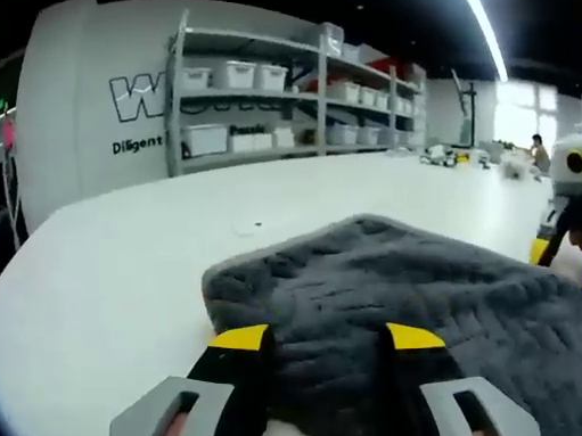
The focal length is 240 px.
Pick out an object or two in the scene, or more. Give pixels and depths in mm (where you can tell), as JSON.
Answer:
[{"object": "grey towel", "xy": [432, 301], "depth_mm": 118}, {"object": "white worktop", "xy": [101, 278]}]

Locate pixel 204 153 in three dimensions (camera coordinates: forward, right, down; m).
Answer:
(2.042, -0.793, -0.580)

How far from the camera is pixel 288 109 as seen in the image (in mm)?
2828

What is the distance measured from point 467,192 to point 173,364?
0.64m

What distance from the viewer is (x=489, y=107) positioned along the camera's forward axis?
147.73 inches

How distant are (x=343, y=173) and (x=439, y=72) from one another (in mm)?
5778

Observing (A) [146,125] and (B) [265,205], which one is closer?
(B) [265,205]

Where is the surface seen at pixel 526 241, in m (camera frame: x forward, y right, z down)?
(0.222, 0.336, 0.034)

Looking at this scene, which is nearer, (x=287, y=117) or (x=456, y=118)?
(x=287, y=117)

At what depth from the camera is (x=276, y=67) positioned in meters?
1.90

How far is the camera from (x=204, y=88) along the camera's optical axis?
176.6cm

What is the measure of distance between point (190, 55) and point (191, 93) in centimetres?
77.5

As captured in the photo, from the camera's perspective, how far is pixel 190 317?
161 millimetres

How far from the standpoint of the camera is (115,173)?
184.6 cm

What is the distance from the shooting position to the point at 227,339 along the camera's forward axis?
9.7 cm

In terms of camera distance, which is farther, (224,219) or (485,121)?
(485,121)

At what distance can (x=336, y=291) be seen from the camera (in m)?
0.14

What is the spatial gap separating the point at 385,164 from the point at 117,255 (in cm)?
92.3
